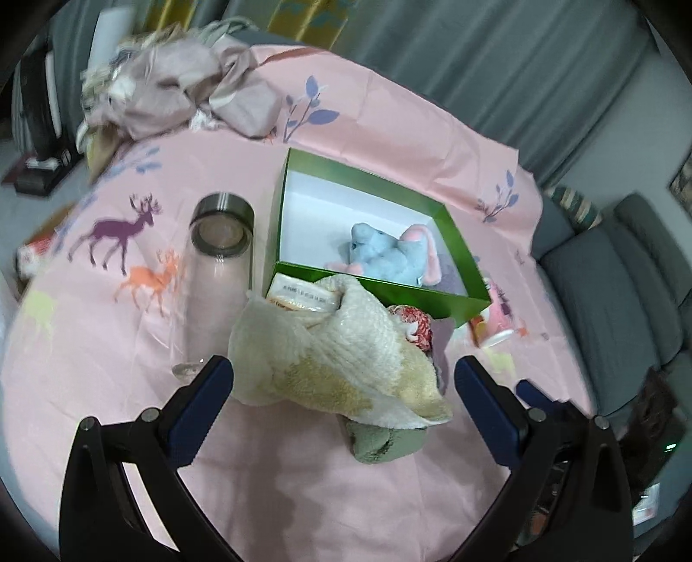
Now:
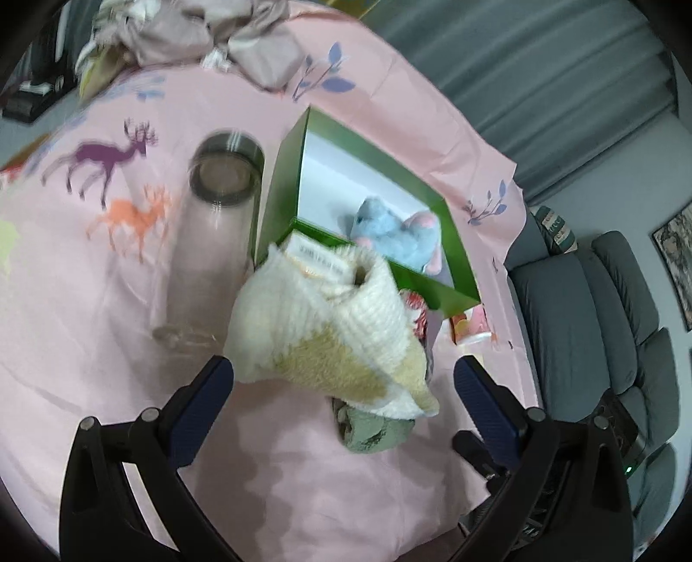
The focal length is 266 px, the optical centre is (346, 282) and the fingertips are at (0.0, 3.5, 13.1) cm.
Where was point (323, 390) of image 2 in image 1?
[316, 407]
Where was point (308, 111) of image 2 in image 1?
[288, 154]
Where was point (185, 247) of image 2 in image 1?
[195, 297]
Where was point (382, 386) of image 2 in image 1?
[367, 399]
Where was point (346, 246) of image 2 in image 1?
[328, 277]
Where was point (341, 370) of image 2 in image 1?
[326, 388]
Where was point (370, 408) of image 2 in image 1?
[368, 421]
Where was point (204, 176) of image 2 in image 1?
[204, 235]
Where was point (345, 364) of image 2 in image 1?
[329, 382]
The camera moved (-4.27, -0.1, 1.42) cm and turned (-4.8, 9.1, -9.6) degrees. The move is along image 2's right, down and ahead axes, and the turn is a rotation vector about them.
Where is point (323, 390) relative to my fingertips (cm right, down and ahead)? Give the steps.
Same point in image 1: (316, 407)
Lens distortion: small
Corrected for the turn = (316, 407) rotated by (4.8, -9.1, 9.6) degrees = (255, 375)
Disparity in x = 255 − 323 = -68 px
Pixels from centre = 255 − 346 = -91 px
Depth = (focal length × move right − pixels from centre × move ahead) / disparity = (266 × (-4.27) − (-91) × 1.42) / (-68) = (-1135.82 − (-129.22)) / (-68) = -1006.6 / (-68) = 14.8 cm
Right of the camera ≈ -1.4 cm
Down from the camera ≈ 6.4 cm
Offset = (right, down, depth) − fingertips = (-1.4, 6.4, 14.8) − (0.0, 3.5, 13.1) = (-1.4, 2.9, 1.7) cm
Between the fingers? no
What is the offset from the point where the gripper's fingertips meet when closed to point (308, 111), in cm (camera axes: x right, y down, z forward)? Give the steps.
Same point in image 1: (288, 154)
Lens distortion: large, but it mostly cancels out here
Corrected for the turn = (288, 154) rotated by (4.8, -9.1, 9.6) degrees = (265, 106)
Disparity in x = 265 − 308 = -43 px
Pixels from centre = 265 − 346 = -81 px
Depth = (focal length × move right − pixels from centre × move ahead) / disparity = (266 × (-4.27) − (-81) × 1.42) / (-43) = (-1135.82 − (-115.02)) / (-43) = -1020.8 / (-43) = 23.7 cm
Right of the camera ≈ -4.0 cm
Down from the camera ≈ -18.1 cm
Offset = (right, down, depth) − fingertips = (-4.0, -18.1, 23.7) − (0.0, 3.5, 13.1) = (-4.0, -21.6, 10.6) cm
Between the fingers? no
